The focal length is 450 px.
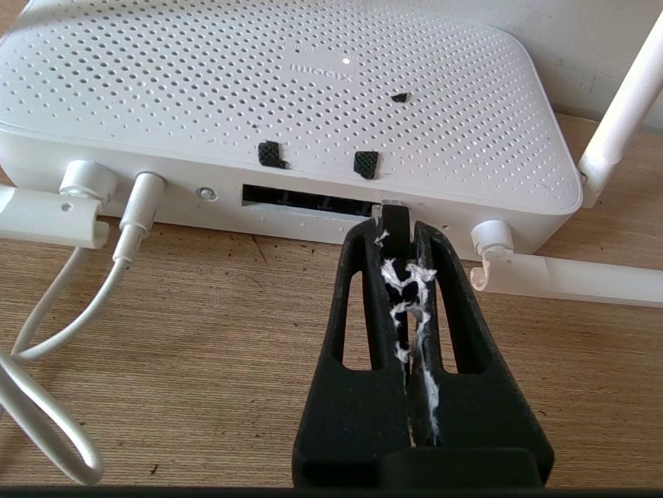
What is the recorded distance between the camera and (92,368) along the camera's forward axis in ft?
0.442

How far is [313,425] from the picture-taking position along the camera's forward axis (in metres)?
0.072

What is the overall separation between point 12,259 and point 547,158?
0.628ft

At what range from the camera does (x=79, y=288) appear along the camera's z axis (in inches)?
5.79

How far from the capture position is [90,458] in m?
0.102

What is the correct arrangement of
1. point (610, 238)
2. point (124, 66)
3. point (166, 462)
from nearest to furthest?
point (166, 462), point (124, 66), point (610, 238)

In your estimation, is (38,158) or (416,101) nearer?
(38,158)

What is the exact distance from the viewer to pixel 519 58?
0.206 meters

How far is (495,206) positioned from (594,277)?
4.6 cm

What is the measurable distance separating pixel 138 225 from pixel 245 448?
0.072m

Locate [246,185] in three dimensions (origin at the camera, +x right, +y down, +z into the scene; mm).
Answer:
(-28, -21, 151)

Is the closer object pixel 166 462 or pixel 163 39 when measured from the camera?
pixel 166 462

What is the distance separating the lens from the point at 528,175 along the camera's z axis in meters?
0.162

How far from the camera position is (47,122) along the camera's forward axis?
0.442 ft

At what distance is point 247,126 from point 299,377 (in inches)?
3.24

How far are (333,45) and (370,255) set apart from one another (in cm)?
11.0

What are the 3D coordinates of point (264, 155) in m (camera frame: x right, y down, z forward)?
(-0.021, -0.029, 0.143)

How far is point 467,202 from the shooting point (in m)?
0.150

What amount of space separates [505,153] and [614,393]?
0.317 ft

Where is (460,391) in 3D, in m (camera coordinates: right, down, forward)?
(0.023, 0.025, 0.076)

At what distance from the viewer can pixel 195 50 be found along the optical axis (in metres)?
0.164

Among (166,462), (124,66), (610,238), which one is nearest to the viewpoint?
(166,462)

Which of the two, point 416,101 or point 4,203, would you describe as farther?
point 416,101
